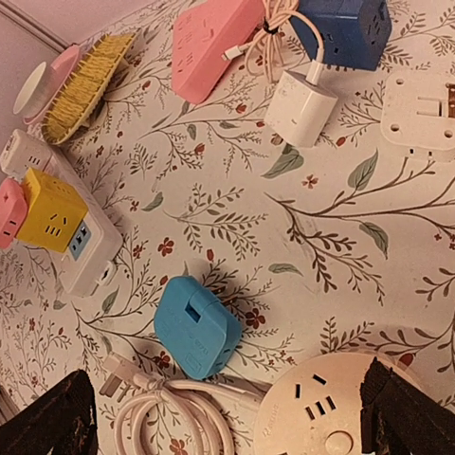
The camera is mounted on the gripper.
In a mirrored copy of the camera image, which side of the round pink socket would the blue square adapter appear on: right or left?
Right.

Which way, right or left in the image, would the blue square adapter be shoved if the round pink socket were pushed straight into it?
Left.

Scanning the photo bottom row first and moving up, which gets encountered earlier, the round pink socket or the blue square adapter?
The round pink socket.

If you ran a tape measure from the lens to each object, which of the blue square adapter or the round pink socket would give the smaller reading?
The round pink socket.

